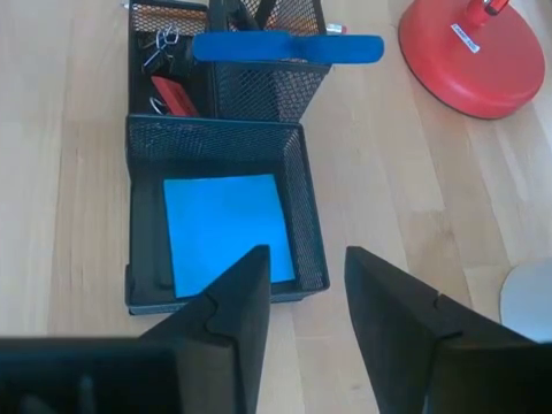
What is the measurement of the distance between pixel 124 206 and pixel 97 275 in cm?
4.6

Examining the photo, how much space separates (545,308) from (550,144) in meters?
0.196

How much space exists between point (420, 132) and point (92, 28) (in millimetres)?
279

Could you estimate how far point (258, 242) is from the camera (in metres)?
0.249

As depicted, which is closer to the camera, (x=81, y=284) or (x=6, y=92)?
(x=81, y=284)

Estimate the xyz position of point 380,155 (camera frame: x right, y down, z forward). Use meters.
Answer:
(0.086, -0.042, 0.309)

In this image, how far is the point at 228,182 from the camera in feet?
0.845

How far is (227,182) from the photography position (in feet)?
0.845

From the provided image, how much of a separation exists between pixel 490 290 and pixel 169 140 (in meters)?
0.262

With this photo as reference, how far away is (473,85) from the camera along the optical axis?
0.330 metres

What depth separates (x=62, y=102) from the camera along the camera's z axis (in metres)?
0.254

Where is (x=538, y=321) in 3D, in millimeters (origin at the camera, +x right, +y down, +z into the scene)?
(181, 79, 254)

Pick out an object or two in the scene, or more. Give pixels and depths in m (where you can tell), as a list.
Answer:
- small red eraser (176,98): 0.250 m
- black mesh organizer (225,173)

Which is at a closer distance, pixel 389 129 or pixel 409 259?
pixel 409 259

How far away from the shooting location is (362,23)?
360mm

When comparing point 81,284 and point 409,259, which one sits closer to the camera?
point 81,284

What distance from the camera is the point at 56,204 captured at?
23.0 centimetres

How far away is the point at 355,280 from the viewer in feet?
0.315
